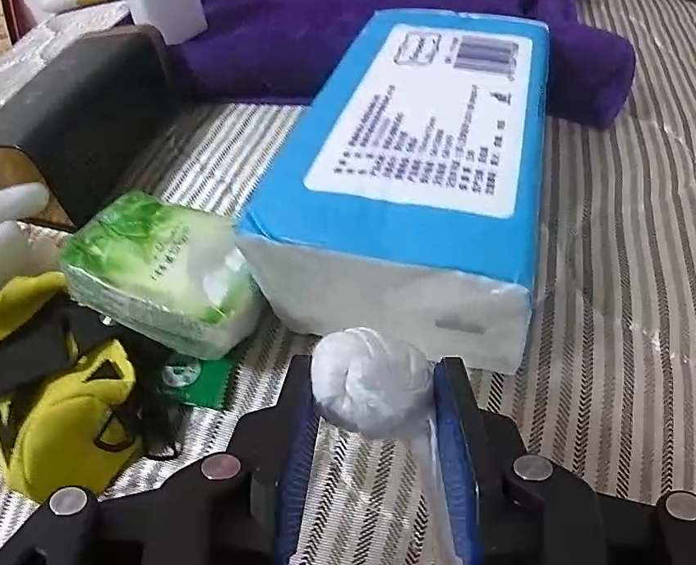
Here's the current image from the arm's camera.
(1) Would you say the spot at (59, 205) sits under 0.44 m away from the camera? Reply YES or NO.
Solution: YES
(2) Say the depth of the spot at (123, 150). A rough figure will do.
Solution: The spot at (123, 150) is at a depth of 0.26 m.
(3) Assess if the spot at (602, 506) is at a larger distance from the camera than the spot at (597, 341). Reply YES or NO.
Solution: NO
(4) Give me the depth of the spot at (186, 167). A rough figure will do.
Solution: The spot at (186, 167) has a depth from the camera of 0.27 m.
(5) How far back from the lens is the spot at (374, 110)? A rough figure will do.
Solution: From the viewpoint of this photo, the spot at (374, 110) is 0.17 m away.
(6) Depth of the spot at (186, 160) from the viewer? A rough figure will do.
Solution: Along the camera's viewing axis, the spot at (186, 160) is 0.27 m out.
